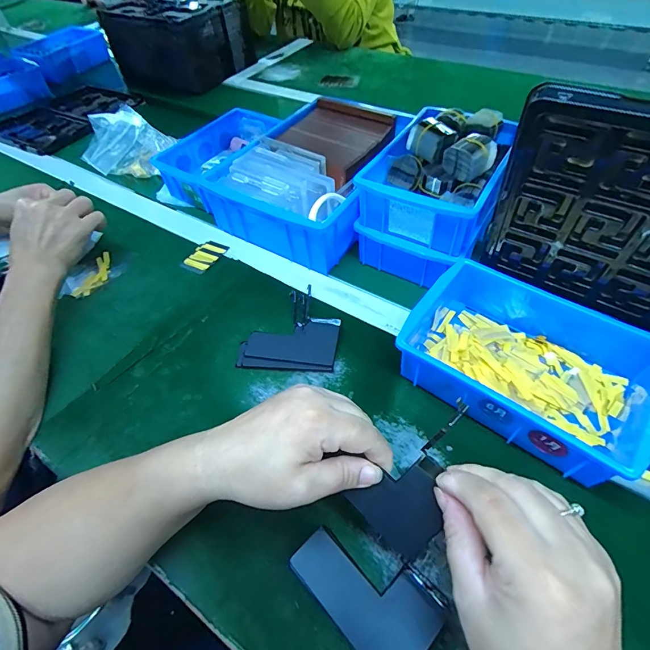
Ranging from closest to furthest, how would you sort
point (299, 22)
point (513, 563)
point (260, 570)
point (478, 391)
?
point (513, 563) < point (260, 570) < point (478, 391) < point (299, 22)

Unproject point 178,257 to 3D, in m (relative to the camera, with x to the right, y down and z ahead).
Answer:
(-0.202, -0.093, 0.515)

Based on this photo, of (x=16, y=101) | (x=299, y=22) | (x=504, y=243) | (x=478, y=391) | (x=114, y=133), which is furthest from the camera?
(x=299, y=22)

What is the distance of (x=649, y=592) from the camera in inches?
10.64

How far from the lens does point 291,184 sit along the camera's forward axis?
1.579 ft

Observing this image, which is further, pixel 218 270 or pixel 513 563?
pixel 218 270

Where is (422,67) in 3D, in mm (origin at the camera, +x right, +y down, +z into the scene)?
(242, -640, 929)

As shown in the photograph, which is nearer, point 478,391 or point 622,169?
point 622,169

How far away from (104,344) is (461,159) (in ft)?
1.466

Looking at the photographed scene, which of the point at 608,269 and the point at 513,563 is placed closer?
the point at 513,563

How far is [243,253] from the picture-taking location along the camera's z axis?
0.519m

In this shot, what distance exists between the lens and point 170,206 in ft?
1.975

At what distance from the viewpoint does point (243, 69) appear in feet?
3.093

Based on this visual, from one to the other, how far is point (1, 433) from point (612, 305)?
0.564 metres

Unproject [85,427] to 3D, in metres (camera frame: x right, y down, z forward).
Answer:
(-0.233, 0.100, 0.363)

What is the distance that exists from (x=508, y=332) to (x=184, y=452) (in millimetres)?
329

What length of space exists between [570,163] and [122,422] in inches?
17.31

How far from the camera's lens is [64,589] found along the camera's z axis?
24.2 cm

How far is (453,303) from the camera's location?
41.2 centimetres

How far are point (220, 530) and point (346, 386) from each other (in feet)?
0.553

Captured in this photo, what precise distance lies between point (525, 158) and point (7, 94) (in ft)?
3.911

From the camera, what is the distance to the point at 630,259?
29.4 cm

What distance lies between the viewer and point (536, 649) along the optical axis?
149 millimetres
